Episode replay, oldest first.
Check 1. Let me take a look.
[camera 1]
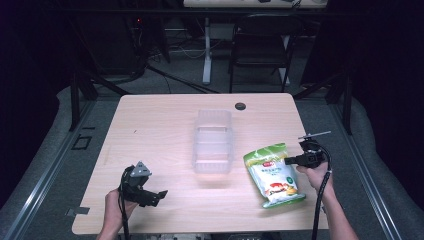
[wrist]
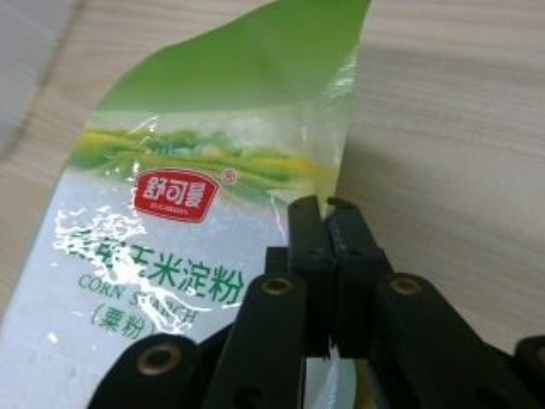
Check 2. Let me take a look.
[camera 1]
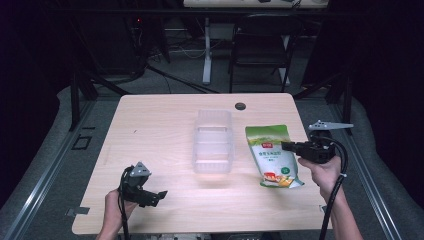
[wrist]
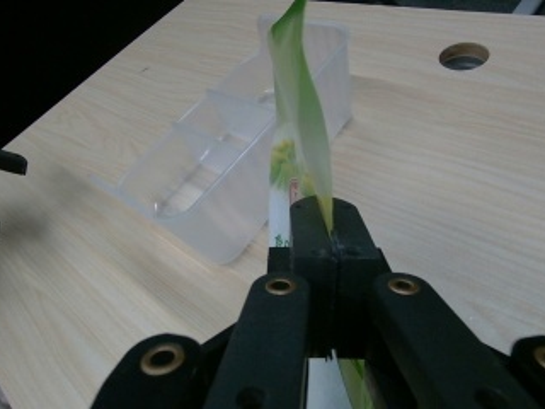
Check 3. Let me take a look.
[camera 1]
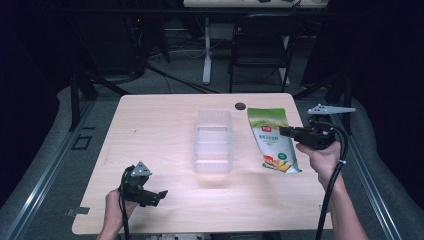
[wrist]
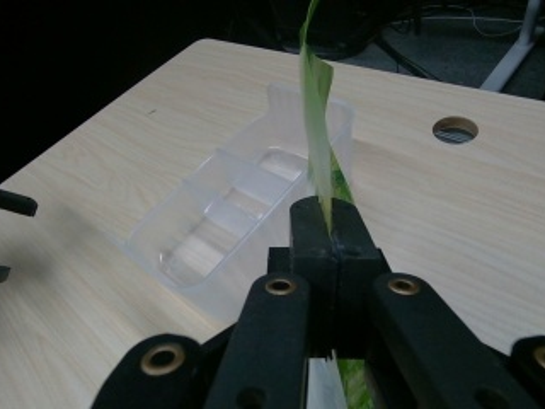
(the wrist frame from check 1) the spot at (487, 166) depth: 0.123 m
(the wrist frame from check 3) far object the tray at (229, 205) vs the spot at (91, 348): The tray at (229, 205)
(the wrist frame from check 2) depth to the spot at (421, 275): 0.266 m
